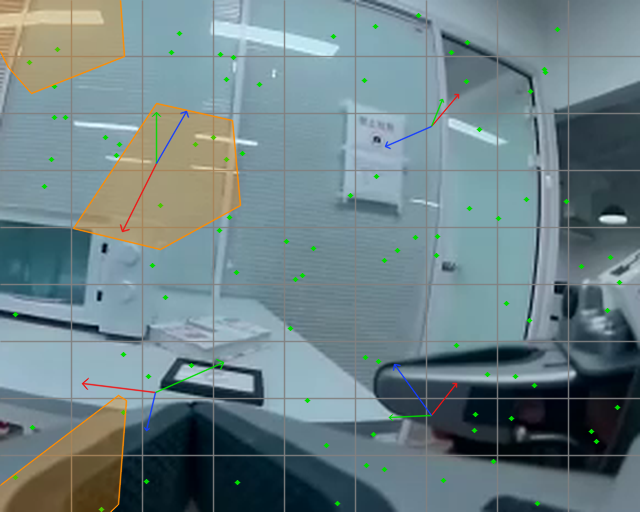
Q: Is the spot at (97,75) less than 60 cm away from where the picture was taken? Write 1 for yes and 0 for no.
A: 0
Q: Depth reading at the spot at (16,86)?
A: Roughly 94 cm from the viewpoint.
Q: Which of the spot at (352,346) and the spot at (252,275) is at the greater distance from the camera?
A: It would be the spot at (352,346).
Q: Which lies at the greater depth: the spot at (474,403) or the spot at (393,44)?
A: That's the spot at (393,44).
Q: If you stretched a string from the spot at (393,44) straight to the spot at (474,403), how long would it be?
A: 196 cm
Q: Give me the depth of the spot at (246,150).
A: It's about 138 cm away.
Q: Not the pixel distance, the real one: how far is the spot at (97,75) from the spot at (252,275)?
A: My estimate is 113 cm.
